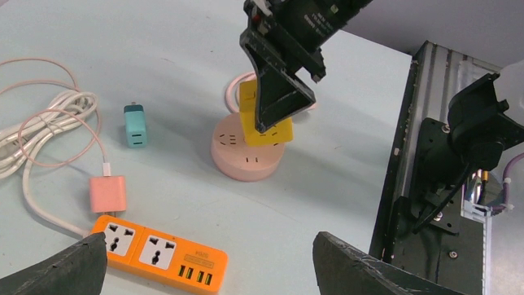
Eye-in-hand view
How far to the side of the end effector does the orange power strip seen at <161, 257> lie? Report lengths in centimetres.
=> 5.6 cm to the left
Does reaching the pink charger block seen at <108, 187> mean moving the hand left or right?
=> left
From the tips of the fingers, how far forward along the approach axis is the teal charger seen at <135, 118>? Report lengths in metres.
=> ~0.300 m
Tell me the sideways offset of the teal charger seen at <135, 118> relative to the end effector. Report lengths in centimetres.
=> 10.2 cm to the left
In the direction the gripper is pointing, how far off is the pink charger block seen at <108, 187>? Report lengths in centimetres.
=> ~19.6 cm
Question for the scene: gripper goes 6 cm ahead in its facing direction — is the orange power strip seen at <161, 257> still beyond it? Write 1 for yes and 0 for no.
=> 1
